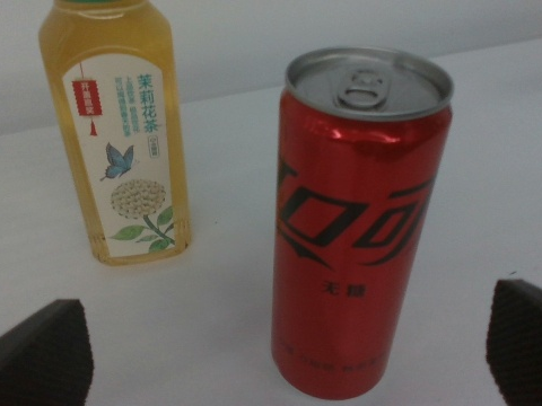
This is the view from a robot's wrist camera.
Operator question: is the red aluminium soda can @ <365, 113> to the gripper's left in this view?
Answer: no
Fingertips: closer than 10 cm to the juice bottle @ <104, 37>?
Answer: no
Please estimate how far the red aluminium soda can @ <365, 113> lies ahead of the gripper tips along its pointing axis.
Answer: approx. 1.8 in
